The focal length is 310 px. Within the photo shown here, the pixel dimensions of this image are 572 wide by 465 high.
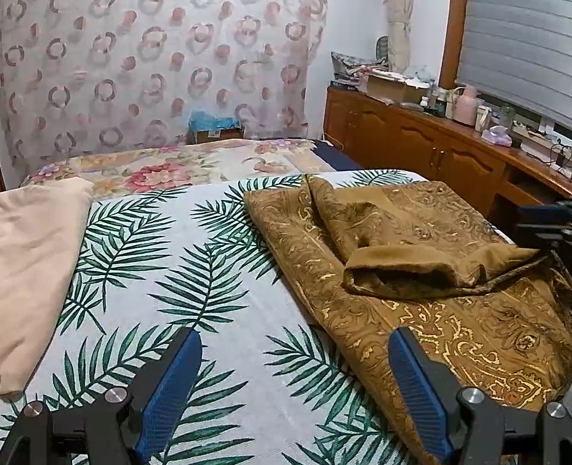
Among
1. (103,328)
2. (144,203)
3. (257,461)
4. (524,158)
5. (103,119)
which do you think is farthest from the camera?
(103,119)

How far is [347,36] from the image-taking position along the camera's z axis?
205.4 cm

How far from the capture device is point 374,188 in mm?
423

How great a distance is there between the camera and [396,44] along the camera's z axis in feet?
6.086

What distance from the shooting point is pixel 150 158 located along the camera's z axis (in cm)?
124.2

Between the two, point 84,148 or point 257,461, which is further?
point 84,148

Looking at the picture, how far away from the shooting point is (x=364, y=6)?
76.43 inches

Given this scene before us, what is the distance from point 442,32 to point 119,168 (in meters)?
2.075

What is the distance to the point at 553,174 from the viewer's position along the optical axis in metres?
1.033

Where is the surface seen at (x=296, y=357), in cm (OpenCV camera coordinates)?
(0.7, 8.3, 19.9)

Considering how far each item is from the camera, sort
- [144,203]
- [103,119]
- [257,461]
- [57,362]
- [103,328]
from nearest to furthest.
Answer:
[257,461] < [57,362] < [103,328] < [144,203] < [103,119]

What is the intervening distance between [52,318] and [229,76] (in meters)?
2.054

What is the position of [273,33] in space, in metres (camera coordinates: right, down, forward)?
(-0.093, -1.356, 1.831)

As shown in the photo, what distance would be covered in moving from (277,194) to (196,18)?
1.911 metres

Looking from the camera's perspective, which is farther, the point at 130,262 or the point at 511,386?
the point at 130,262

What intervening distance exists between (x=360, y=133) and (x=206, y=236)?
1.916 meters

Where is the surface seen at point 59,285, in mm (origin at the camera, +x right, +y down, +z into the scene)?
(-186, 39, 206)

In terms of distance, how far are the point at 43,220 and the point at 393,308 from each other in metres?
0.337

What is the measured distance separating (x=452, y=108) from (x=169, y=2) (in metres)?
1.853

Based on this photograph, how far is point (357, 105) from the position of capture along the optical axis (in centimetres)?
198.3

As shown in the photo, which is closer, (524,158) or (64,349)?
(64,349)

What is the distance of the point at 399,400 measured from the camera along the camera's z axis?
0.499 feet

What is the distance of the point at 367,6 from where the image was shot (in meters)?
1.945
